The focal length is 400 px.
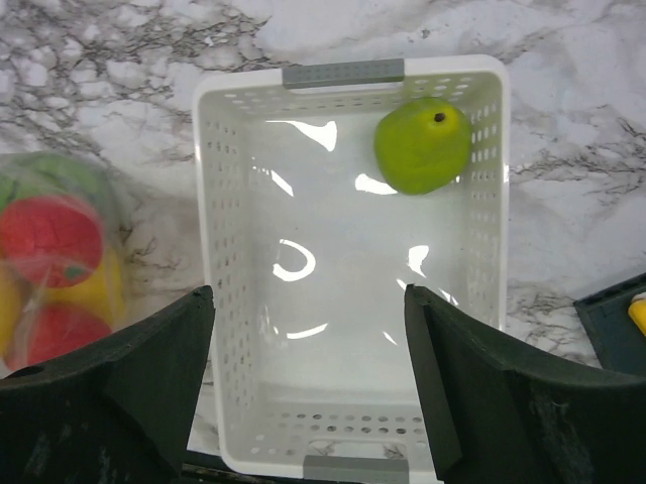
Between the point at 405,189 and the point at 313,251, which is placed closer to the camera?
the point at 405,189

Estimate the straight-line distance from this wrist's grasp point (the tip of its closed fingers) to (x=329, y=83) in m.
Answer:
0.169

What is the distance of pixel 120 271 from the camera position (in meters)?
0.353

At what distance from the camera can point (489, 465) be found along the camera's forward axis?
76 mm

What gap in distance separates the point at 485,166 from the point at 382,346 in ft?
0.589

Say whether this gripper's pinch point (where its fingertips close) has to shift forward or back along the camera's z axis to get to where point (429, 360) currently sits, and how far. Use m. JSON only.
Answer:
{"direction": "back", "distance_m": 0.032}

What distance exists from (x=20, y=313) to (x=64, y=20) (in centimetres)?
26.7

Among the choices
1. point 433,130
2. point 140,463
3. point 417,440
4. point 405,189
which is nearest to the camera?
point 140,463

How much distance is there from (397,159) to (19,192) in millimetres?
270

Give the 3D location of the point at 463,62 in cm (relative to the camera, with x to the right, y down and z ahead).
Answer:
(8.6, -11.4, 24.4)

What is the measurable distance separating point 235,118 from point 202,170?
0.260ft

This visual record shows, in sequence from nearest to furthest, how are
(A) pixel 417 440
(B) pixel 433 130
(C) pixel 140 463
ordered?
(C) pixel 140 463
(B) pixel 433 130
(A) pixel 417 440

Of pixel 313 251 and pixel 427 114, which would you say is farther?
pixel 313 251

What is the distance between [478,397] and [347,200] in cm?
27.7

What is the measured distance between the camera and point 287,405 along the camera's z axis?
37.5 cm

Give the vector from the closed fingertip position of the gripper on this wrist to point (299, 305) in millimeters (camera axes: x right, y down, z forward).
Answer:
(-19, 36, 217)

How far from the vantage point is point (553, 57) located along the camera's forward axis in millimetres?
312

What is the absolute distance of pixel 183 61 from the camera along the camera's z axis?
34.9 centimetres

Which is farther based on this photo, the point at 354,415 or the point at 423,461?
the point at 354,415

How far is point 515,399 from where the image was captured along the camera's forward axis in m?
0.064

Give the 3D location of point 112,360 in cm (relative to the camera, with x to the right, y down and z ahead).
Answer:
(-4.4, 2.4, 8.1)

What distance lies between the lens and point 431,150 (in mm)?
262

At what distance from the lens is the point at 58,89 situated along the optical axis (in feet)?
1.205

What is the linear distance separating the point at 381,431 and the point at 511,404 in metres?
0.301

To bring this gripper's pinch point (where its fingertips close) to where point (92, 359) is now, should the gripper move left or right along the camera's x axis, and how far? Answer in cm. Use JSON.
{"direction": "left", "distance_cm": 4.3}

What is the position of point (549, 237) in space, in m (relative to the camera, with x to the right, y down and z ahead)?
(0.189, -0.006, 0.332)

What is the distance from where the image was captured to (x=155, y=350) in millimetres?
98
